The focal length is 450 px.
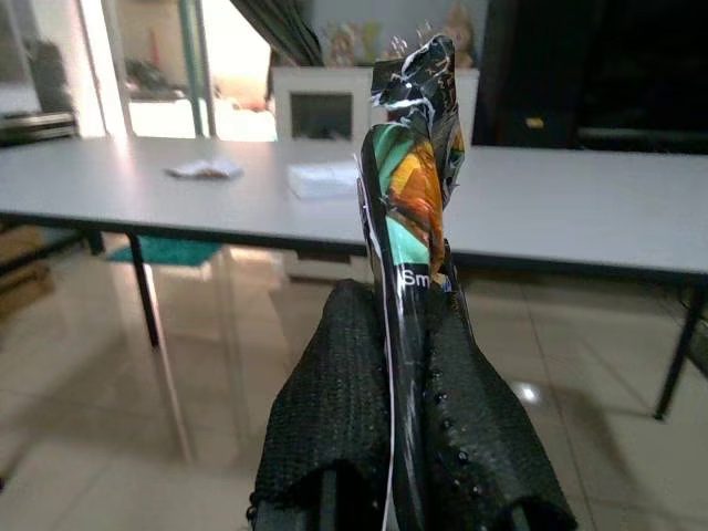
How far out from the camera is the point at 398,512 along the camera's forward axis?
0.06m

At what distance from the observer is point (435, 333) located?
0.250ft

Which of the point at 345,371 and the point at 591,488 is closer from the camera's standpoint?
the point at 345,371

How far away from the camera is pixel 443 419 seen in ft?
0.20

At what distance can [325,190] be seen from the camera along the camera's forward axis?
0.64m

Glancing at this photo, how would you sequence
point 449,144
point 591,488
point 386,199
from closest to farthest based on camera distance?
point 386,199 < point 449,144 < point 591,488

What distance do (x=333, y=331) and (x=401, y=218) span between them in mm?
29

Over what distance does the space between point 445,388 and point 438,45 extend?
98 mm

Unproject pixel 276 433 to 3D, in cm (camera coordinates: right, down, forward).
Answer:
(-1.1, 2.4, 6.1)

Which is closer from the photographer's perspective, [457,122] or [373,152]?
[373,152]

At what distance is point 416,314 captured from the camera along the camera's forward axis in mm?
77

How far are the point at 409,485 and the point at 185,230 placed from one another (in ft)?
1.74

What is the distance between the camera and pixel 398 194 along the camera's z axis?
0.10 metres

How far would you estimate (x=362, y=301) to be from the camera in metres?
0.09

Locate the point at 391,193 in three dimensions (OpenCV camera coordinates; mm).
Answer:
(8, -15, 95)

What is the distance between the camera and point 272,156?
90.1 centimetres

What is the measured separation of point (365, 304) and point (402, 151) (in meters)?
0.04
